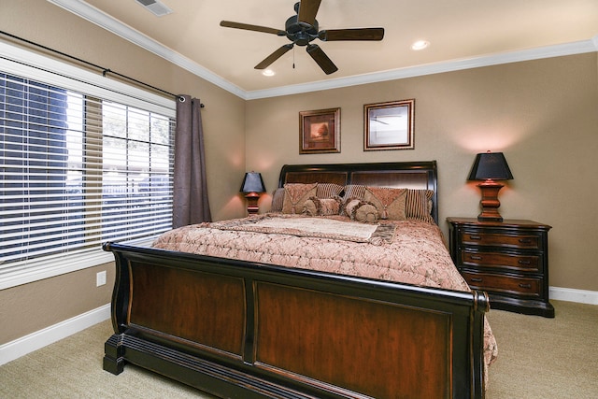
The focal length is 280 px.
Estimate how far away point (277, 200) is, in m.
3.981
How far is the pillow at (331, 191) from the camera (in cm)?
372.5
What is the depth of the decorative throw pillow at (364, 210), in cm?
283.0
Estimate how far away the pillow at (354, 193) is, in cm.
350.6
